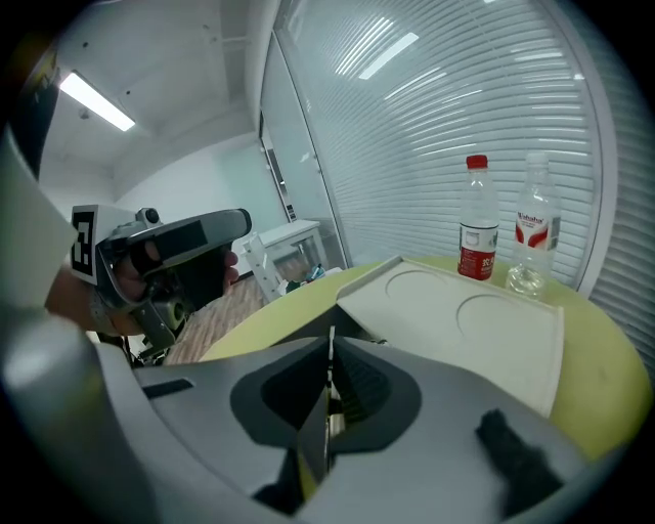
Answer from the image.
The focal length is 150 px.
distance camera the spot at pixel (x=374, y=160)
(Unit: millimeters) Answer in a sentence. In this image, the depth of the spot at pixel (x=374, y=160) is roughly 543 mm.
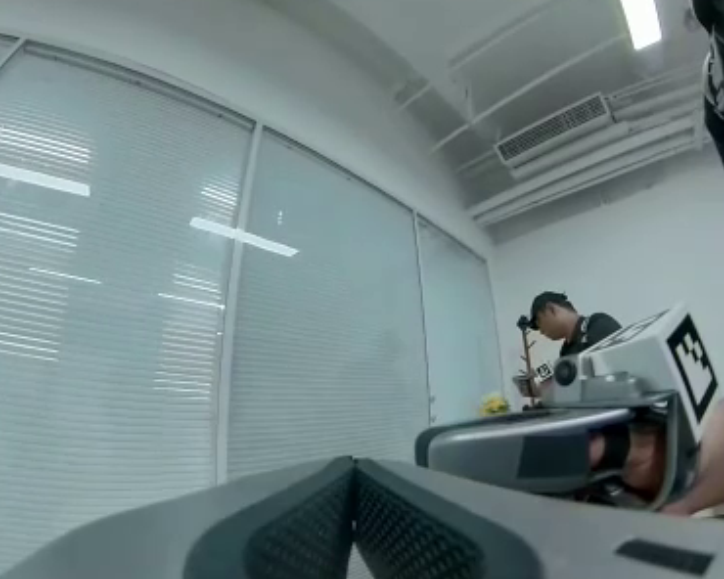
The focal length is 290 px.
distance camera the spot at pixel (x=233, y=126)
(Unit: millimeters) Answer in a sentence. In this image, the depth of the spot at pixel (x=233, y=126) is roughly 1189 mm.
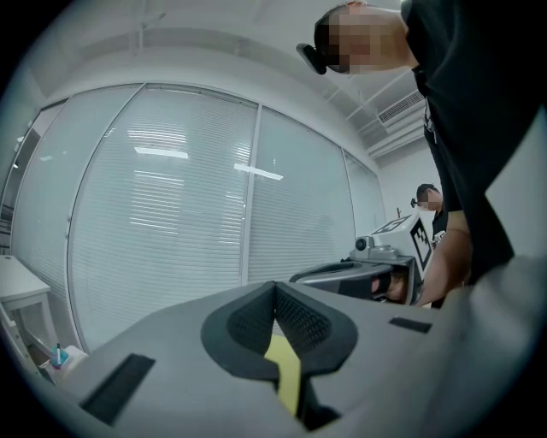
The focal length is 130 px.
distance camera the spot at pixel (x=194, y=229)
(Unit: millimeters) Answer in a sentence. In this image, the depth of the spot at pixel (x=194, y=229) is roughly 617 mm.
